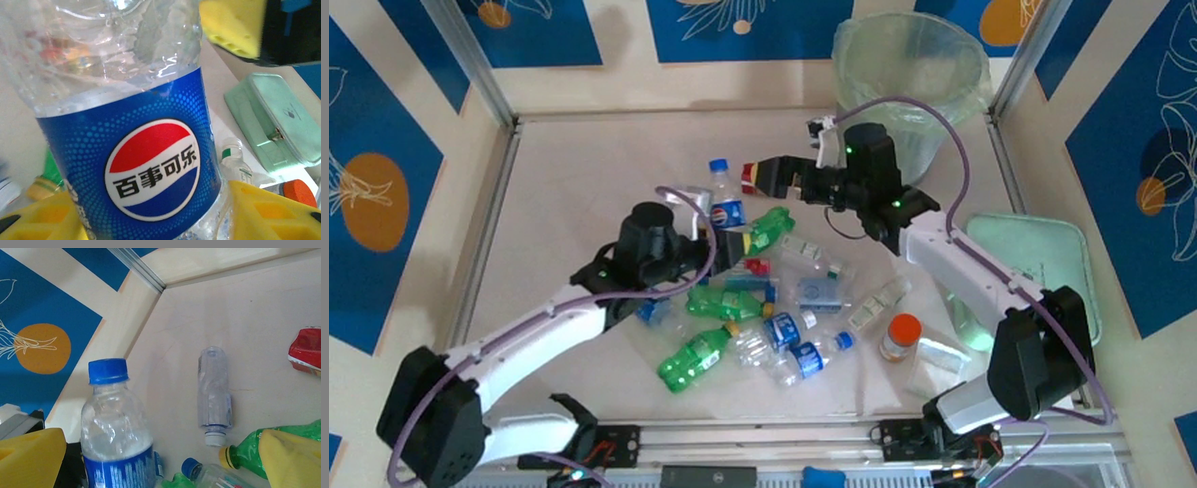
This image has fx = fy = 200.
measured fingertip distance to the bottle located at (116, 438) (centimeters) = 6.3
